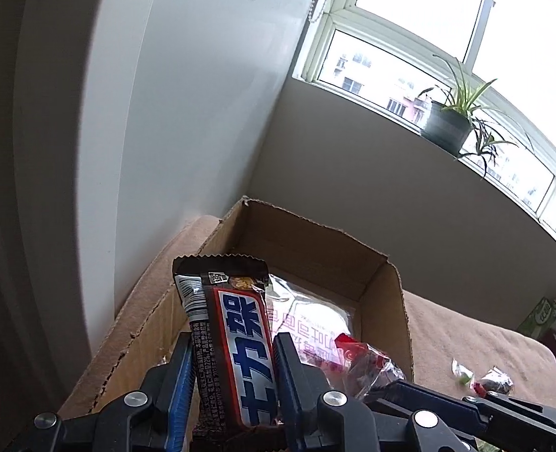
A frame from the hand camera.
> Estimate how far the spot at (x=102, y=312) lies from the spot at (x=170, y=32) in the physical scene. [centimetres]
approximately 16.2 centimetres
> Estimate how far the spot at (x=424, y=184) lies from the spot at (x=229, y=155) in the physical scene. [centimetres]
approximately 54.3 centimetres
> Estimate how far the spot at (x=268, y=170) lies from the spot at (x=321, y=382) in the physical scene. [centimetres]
approximately 70.7 centimetres
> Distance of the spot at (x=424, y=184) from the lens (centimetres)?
approximately 72.3 centimetres
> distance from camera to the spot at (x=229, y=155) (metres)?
approximately 0.408 metres
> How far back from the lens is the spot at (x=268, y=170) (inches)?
approximately 30.2 inches
